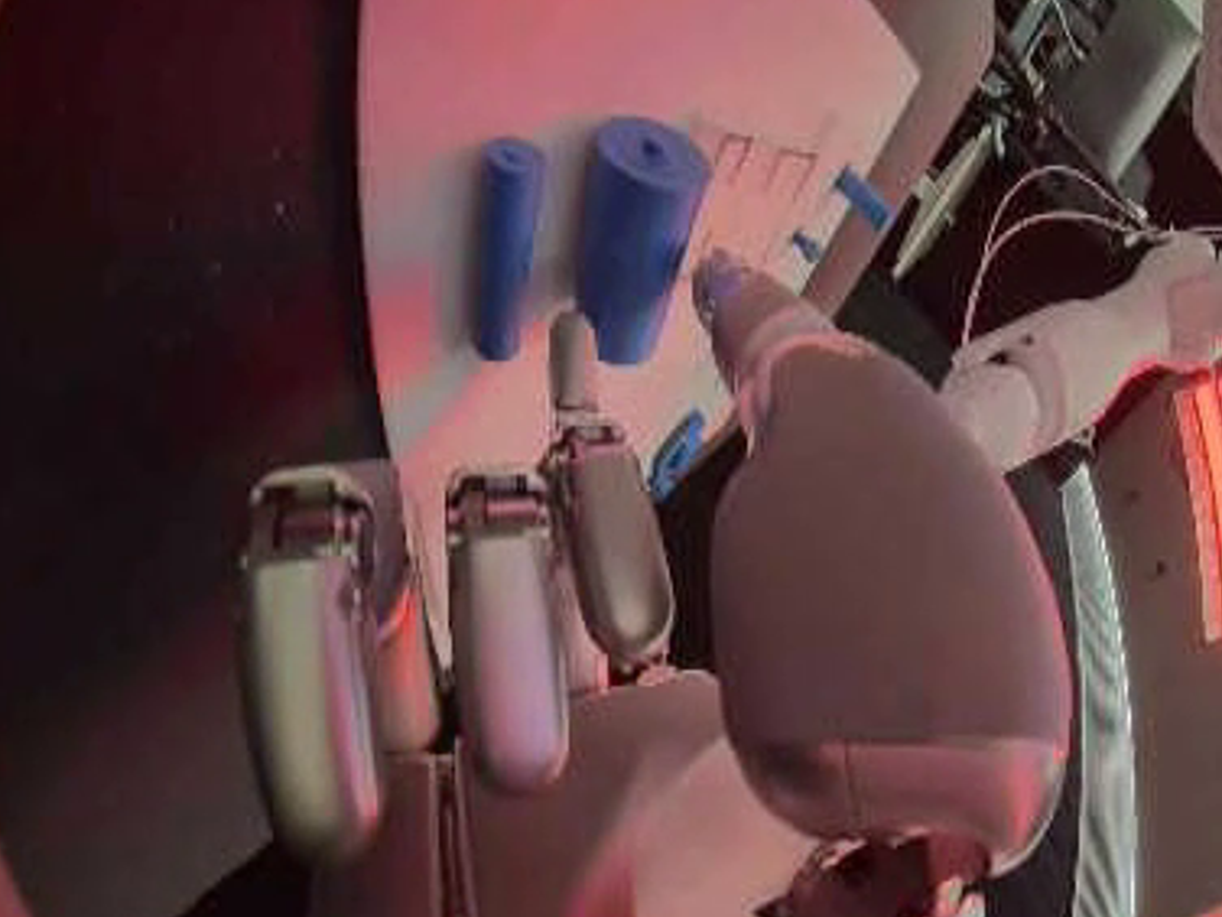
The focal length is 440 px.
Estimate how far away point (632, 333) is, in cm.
13.2
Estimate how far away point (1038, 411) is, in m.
0.322
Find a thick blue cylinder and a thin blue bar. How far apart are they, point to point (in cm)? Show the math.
Thick blue cylinder: pixel (638, 232), depth ≈ 10.7 cm
Thin blue bar: pixel (508, 239), depth ≈ 9.3 cm
Offset across the image ≈ 3.0 cm
Depth offset = 10.7 - 9.3 = 1.4 cm
Distance = √(offset across the image² + depth offset²) = √(3.0² + 1.4²) = 3.3 cm
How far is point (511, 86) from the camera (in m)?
0.083
